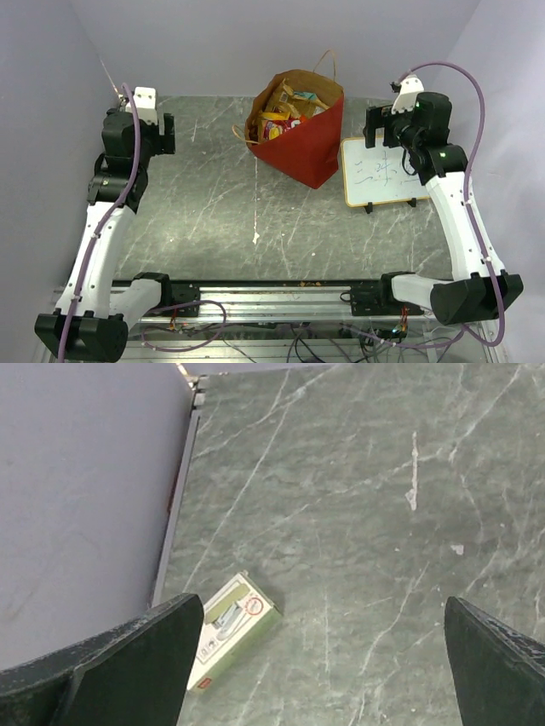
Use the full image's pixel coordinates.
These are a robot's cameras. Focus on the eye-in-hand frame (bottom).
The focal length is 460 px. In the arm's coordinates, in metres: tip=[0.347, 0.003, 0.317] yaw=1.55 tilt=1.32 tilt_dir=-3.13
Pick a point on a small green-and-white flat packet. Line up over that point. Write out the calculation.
Small green-and-white flat packet: at (234, 623)
Spot straight below the gripper: (390, 712)
Offset right in the image ≈ -0.145 m
Offset up in the image ≈ 0.078 m
Image right, in the arm's axes = (cos(yaw), sin(yaw)) = (cos(1.55), sin(1.55)) = (0.021, 1.000)
Image up, in the arm's axes = (-sin(yaw), cos(yaw)) = (-1.000, 0.021)
Move = offset right × image right + offset up × image up = -0.145 × (0.021, 1.000) + 0.078 × (-1.000, 0.021) = (-0.081, -0.143) m
New position = tip + move = (0.347, 0.003) + (-0.081, -0.143) = (0.266, -0.140) m
Distance to move = √((-0.081)² + (-0.143)²) = 0.164 m
Lined up already (within 0.02 m)? 0.164 ≥ 0.02, so no
